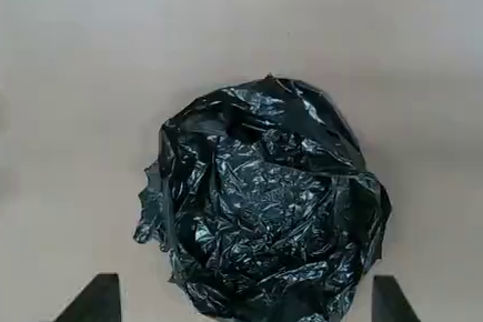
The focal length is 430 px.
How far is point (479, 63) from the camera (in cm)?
58.5
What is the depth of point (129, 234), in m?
0.65
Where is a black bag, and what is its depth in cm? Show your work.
Position in the image: (265, 209)
Endpoints: (182, 110), (349, 307)
Size in the image = √((349 - 182)² + (307 - 110)²) = 258 px
Real size ≈ 36.3 cm
Distance = focal length × real size / size in the image = 430 × 36.3 / 258 = 60.5 cm
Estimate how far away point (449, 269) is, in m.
0.66
